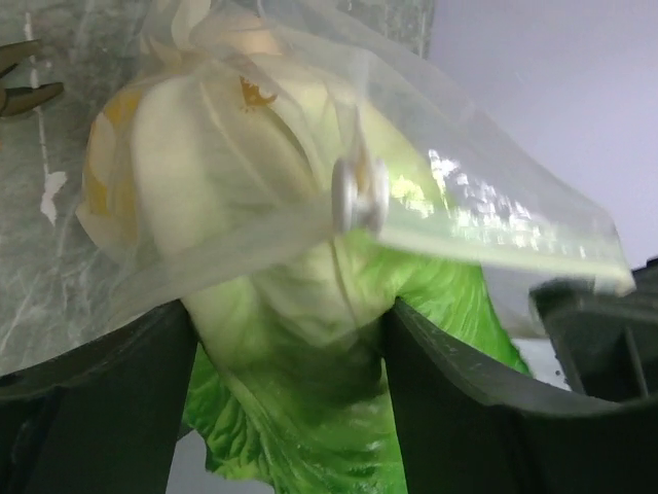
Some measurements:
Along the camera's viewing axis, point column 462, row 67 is 69.4cm out.
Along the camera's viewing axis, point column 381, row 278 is 12.7cm out.
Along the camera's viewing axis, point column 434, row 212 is 11.6cm out.
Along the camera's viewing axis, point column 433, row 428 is 8.9cm out.
